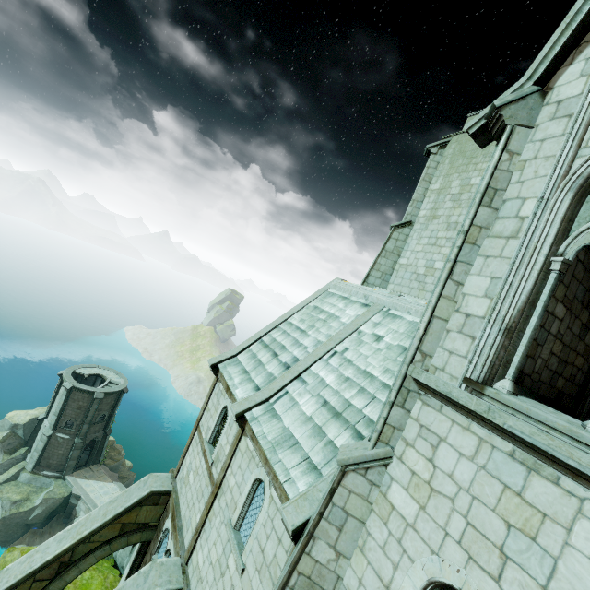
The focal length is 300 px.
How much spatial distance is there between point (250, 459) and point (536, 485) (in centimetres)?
759

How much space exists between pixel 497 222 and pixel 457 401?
10.3 ft

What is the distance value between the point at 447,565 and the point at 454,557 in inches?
6.2

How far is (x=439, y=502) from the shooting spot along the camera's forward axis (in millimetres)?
4430

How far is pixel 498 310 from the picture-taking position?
15.1ft

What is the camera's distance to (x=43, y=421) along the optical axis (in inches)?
1330

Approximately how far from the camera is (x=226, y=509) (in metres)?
9.32

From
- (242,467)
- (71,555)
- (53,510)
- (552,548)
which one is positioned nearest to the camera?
(552,548)

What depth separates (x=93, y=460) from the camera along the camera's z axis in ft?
118

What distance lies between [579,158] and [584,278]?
13.0 feet

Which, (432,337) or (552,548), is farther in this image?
(432,337)

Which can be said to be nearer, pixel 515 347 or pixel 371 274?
pixel 515 347

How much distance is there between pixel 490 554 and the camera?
3764 millimetres

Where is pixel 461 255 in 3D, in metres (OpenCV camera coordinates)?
(2.99, -0.70, 5.30)

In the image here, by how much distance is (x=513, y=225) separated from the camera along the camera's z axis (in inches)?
193

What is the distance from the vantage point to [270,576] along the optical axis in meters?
6.87

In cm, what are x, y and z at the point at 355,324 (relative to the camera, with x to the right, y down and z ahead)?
(233, 116, 1139)

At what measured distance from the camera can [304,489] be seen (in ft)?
22.4

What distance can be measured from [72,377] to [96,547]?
27.7m

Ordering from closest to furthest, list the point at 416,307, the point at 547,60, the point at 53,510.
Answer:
the point at 547,60 < the point at 416,307 < the point at 53,510

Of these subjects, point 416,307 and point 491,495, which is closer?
point 491,495

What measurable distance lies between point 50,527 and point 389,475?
1685 inches

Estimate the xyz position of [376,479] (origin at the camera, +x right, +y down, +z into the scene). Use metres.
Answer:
(1.47, 3.32, 5.30)
